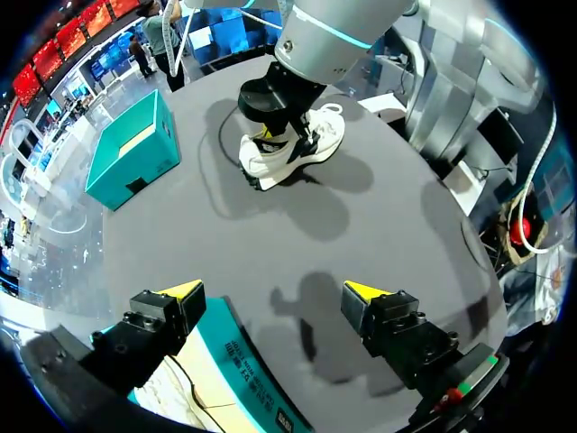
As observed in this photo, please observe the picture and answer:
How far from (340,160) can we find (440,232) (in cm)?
30.9

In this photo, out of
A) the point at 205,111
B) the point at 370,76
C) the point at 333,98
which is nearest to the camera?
the point at 333,98

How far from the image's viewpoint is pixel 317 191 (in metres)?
0.407

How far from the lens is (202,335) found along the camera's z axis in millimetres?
188

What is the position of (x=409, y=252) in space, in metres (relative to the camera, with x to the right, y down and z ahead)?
(0.269, 0.078, 0.329)

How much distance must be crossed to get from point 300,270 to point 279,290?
55 mm

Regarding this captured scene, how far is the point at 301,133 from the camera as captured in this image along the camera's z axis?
288 millimetres

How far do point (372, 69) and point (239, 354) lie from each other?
312.0 centimetres

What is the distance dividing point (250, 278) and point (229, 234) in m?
0.103

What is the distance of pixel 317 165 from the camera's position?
436 mm

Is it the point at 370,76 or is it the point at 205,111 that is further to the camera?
the point at 370,76

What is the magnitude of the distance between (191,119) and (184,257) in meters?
0.505

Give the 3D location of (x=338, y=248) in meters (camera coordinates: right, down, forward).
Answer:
(0.110, 0.065, 0.353)

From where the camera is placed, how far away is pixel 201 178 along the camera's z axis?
0.457 meters

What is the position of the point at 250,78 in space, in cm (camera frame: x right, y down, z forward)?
(-13.8, -60.6, 67.6)

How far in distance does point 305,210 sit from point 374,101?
3.107ft

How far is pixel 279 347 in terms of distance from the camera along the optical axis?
28.5 cm

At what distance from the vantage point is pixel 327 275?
0.334 meters

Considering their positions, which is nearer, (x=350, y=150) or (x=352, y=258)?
(x=352, y=258)

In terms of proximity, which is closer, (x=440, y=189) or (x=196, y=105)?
(x=440, y=189)

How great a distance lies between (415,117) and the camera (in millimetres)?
617

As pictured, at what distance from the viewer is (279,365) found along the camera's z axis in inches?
10.60

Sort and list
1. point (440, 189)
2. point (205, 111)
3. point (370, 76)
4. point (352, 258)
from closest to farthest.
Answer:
point (352, 258) < point (440, 189) < point (205, 111) < point (370, 76)
